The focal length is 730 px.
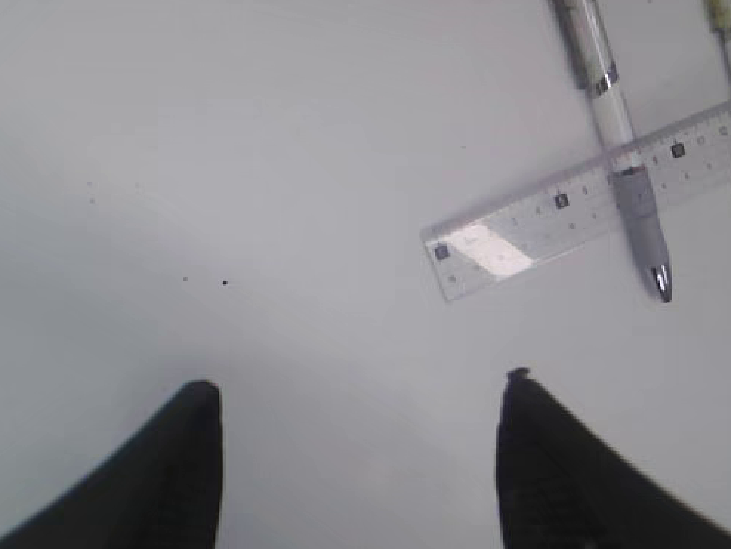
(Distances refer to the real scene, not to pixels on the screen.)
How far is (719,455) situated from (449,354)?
11.9 centimetres

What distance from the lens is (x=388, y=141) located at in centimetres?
24.2

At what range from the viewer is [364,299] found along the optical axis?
243 mm

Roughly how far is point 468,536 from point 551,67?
0.167 m

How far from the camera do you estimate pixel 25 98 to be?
20.9 cm

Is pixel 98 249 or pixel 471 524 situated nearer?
pixel 98 249

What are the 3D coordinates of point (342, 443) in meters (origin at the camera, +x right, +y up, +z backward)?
(-0.008, -0.056, -0.243)

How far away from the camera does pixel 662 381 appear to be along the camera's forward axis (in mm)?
279

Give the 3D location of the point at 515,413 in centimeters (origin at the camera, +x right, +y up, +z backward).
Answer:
(2.2, -2.0, -10.9)

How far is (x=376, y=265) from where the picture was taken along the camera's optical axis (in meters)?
0.243

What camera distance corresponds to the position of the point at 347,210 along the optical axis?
0.239m

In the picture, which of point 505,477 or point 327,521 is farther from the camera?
point 327,521

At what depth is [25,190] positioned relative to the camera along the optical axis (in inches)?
8.29

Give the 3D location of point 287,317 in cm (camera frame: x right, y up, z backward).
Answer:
(-2.5, -1.4, -23.5)

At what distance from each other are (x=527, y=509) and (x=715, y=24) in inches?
9.50

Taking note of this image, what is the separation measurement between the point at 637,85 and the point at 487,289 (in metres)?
0.095

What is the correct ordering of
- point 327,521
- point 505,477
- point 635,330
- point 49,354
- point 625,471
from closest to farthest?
point 625,471
point 505,477
point 49,354
point 327,521
point 635,330

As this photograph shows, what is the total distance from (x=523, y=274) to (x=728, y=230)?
0.290 feet

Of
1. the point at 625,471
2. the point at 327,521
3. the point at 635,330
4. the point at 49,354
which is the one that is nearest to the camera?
the point at 625,471

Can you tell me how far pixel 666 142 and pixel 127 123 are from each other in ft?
0.629

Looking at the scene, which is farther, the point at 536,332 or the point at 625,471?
the point at 536,332

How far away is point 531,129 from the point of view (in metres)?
0.258

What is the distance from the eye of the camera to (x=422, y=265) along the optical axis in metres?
0.248
